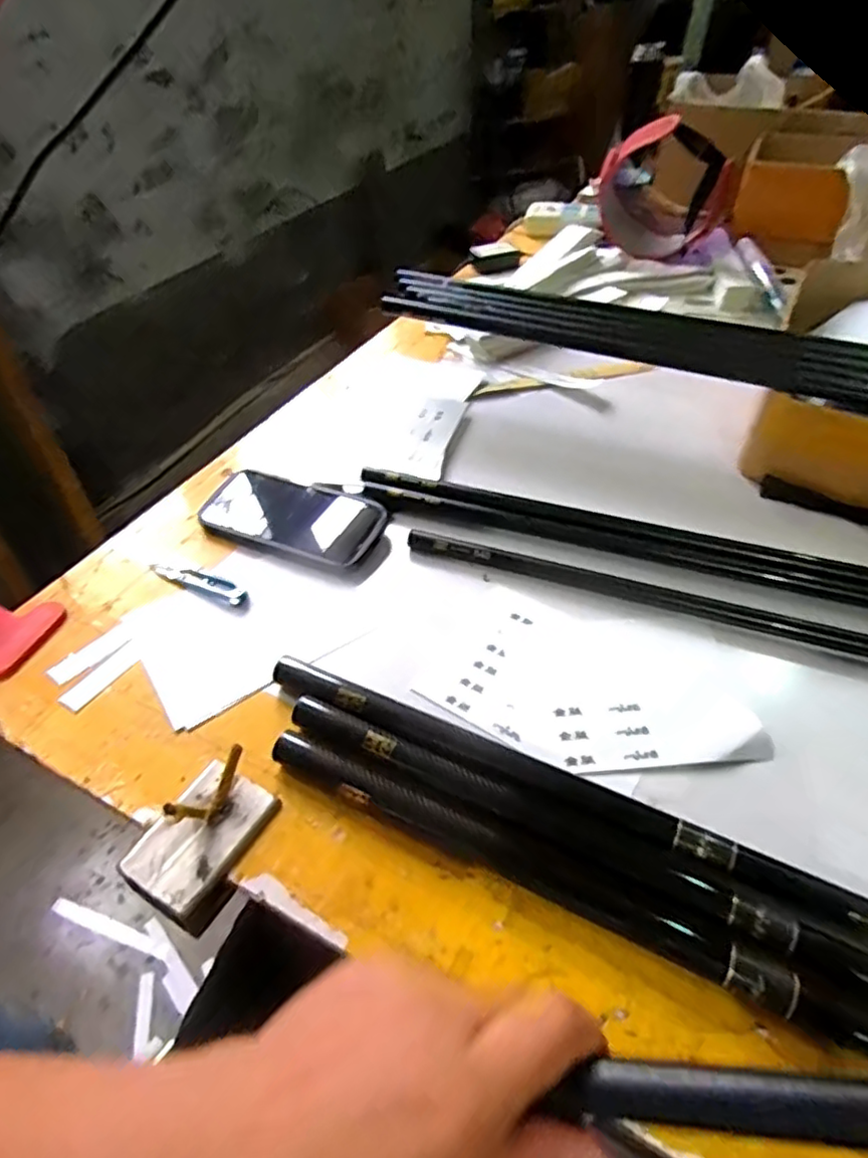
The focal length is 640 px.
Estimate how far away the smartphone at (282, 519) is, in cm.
58.3
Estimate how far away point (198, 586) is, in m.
0.535
